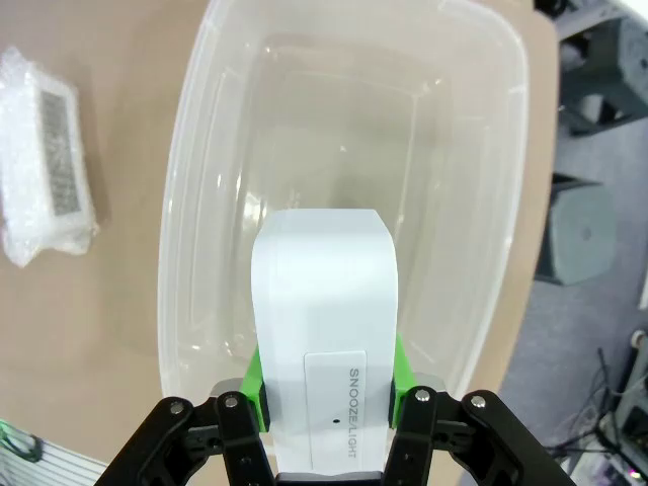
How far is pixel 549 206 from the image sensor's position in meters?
0.835

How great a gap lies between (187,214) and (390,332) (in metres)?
0.152

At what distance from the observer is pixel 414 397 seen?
0.368 feet

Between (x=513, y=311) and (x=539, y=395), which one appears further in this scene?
(x=539, y=395)

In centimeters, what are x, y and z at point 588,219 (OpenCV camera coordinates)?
(72.4, -8.5, 82.8)

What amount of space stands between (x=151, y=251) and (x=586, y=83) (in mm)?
1293

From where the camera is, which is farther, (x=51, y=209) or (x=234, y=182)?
(x=234, y=182)

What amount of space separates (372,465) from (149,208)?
0.273m

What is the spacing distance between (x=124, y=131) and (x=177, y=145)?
144mm

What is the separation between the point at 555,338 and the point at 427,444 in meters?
1.618

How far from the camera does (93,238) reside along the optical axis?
307mm

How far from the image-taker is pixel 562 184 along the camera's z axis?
2.855 feet

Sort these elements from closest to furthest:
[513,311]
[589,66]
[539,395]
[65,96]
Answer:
[65,96], [513,311], [589,66], [539,395]

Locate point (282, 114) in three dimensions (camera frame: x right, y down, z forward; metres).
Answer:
(-0.034, -0.113, 0.295)

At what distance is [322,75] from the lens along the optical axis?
0.948 feet

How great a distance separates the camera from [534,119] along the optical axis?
304mm

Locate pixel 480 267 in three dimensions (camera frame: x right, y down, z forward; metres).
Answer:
(0.105, 0.012, 0.234)

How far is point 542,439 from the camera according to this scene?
145.2cm

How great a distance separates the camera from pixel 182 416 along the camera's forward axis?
10.4 centimetres

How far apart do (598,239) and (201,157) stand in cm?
105.5

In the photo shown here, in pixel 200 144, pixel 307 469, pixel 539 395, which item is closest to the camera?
pixel 307 469

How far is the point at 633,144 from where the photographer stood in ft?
3.926

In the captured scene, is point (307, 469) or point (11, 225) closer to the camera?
point (307, 469)
